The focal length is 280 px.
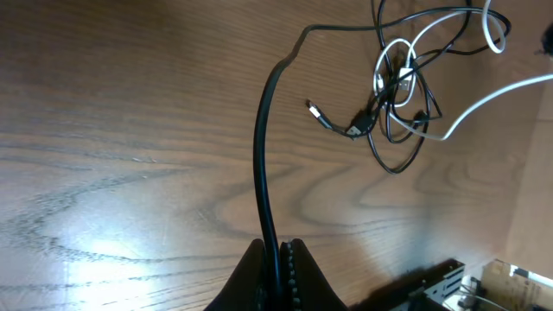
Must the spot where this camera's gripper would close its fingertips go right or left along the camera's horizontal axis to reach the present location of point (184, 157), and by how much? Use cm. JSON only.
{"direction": "left", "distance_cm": 7.0}

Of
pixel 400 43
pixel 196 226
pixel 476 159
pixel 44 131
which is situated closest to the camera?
pixel 44 131

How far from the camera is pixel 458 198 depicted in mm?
530

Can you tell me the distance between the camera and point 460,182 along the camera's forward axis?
522mm

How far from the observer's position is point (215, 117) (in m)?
0.219

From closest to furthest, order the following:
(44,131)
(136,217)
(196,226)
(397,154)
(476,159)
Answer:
(44,131) → (136,217) → (196,226) → (397,154) → (476,159)

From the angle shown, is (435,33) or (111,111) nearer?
(111,111)

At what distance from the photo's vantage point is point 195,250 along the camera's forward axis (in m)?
0.230

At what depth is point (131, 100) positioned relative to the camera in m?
0.183

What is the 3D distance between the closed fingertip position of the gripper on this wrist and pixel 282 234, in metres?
0.194

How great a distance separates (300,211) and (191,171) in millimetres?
126

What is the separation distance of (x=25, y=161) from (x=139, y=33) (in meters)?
0.101

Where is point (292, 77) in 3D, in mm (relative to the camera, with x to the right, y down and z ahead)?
(13, -71, 255)

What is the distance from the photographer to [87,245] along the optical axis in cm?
18.3

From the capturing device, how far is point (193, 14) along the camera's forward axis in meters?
0.196

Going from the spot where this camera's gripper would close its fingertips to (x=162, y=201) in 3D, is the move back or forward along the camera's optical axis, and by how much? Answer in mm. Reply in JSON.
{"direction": "forward", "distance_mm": 112}

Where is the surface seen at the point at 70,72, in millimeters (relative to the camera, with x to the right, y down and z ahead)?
(-121, -49, 162)

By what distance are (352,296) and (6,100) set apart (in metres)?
0.402

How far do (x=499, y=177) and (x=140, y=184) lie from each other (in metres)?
0.773

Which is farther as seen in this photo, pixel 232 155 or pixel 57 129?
pixel 232 155

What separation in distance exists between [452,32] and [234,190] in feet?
1.311

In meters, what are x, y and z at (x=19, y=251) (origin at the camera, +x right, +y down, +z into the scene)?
(-0.152, 0.056, 0.163)

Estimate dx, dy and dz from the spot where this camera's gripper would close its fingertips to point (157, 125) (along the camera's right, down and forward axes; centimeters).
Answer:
(-8.3, -5.5, 10.0)

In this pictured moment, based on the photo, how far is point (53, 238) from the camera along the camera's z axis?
0.562ft

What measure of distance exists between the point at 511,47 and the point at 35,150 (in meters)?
0.756

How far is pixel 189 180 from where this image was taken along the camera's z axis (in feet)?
0.709

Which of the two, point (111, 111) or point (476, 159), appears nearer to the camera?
point (111, 111)
